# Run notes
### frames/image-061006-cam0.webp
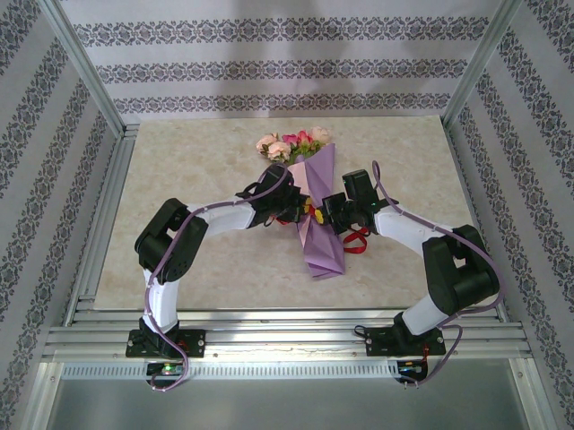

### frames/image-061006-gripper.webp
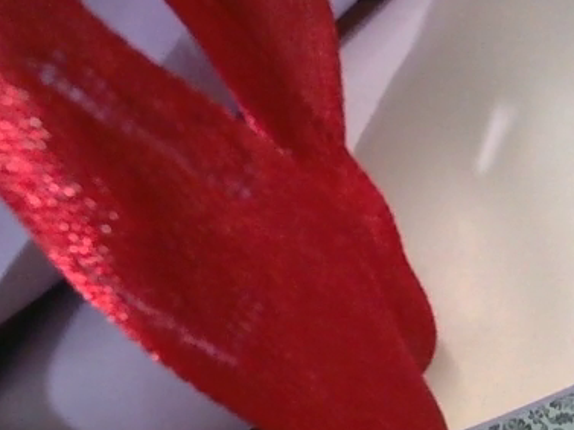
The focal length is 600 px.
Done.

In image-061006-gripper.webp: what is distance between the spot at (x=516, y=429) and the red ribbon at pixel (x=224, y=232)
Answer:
It comes to 605 millimetres.
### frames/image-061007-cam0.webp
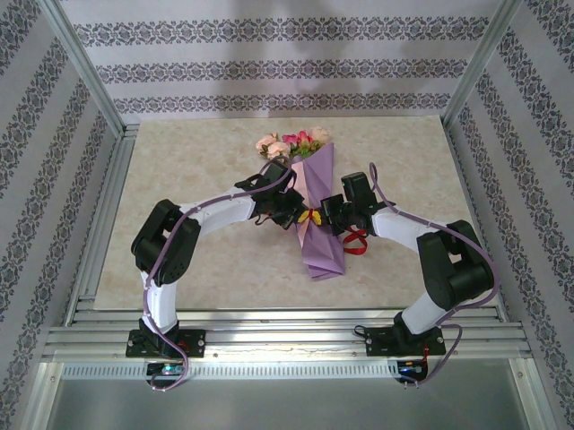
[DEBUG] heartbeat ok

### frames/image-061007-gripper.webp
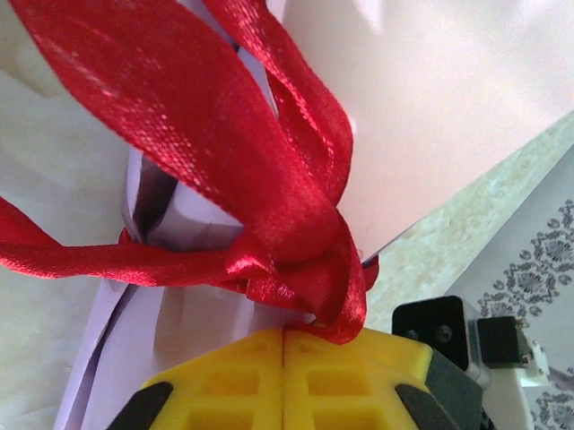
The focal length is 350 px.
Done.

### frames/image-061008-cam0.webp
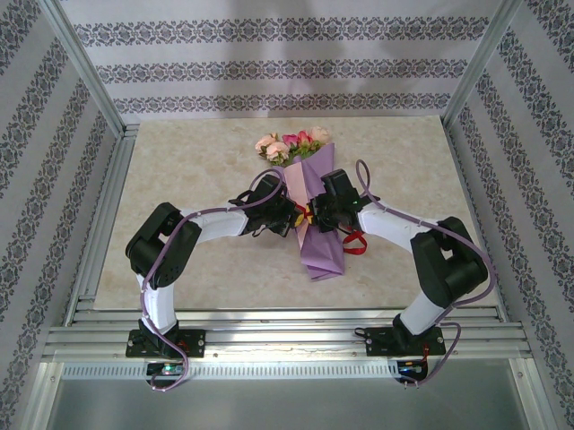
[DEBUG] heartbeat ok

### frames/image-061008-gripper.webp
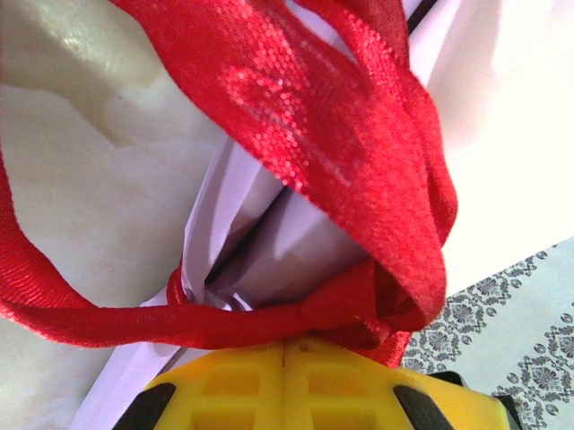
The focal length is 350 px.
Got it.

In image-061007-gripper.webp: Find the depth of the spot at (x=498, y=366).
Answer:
About 161 millimetres.
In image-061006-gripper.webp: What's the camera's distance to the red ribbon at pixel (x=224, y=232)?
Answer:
Its depth is about 50 millimetres.
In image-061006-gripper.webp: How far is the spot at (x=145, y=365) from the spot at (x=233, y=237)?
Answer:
That's roughly 27 millimetres.
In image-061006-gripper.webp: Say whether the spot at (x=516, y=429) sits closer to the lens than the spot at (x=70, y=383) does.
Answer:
no
